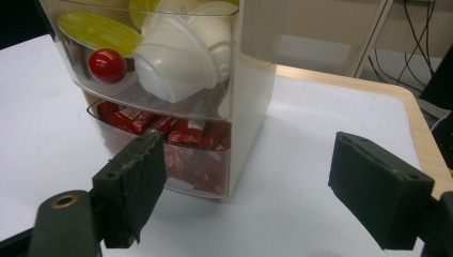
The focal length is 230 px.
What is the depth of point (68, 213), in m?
0.056
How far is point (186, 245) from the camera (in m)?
0.184
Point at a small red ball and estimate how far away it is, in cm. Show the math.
Location: (107, 64)
Edge pixels: (96, 78), (119, 54)
Size in pixels = sqrt((119 - 96)^2 + (78 - 54)^2) = 33 px
True size: about 1.6 cm
Depth = focal length * true size / size in pixels = 230 * 1.6 / 33 = 11.2 cm
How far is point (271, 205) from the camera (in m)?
0.213
